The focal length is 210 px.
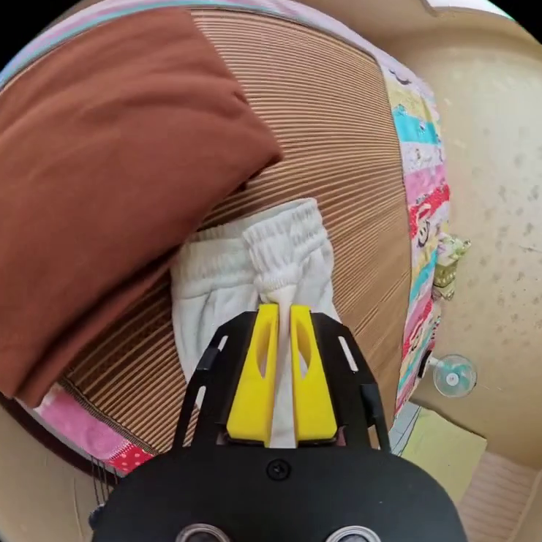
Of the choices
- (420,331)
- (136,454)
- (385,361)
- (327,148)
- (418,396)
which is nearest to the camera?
(136,454)

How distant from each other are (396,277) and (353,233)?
28.8 centimetres

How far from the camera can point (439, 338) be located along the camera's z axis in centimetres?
129.8

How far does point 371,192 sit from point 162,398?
1.682 ft

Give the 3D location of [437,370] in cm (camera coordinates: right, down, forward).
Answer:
(128.9, 71.2, 113.3)

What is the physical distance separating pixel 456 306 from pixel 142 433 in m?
1.764

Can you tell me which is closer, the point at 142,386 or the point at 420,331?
the point at 142,386

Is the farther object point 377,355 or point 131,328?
point 377,355

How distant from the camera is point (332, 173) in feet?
1.048

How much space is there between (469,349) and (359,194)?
5.694 ft

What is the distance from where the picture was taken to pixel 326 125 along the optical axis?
296 mm

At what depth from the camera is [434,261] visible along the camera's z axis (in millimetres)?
868

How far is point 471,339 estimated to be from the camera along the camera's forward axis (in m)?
1.054

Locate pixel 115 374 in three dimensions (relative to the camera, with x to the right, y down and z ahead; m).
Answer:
(-0.171, 0.100, 0.168)

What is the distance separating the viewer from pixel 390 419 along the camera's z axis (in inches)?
38.20

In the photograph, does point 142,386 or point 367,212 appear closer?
point 142,386

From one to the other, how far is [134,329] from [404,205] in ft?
2.219

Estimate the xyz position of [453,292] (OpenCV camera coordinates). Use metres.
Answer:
(1.157, 0.085, 0.992)

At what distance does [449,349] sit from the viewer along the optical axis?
1242mm

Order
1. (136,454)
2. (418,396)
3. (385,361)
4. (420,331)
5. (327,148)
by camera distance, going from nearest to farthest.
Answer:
(136,454), (327,148), (385,361), (420,331), (418,396)

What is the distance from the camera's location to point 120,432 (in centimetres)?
16.7

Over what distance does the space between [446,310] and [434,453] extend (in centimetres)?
168.2

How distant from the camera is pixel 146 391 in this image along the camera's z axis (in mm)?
191
